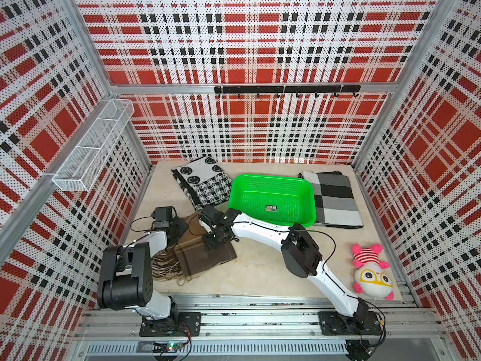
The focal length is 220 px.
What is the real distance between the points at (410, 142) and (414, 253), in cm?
44.0
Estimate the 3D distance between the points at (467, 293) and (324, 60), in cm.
90.6
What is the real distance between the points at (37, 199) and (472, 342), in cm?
128.5
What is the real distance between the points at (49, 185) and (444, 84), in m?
1.26
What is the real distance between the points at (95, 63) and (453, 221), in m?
1.35
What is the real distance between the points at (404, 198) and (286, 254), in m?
0.68
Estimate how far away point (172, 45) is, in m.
0.80
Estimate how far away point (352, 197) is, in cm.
107.8
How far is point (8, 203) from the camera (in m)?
0.53
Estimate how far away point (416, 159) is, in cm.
85.4
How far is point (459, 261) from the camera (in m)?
0.68
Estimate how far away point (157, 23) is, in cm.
75.3
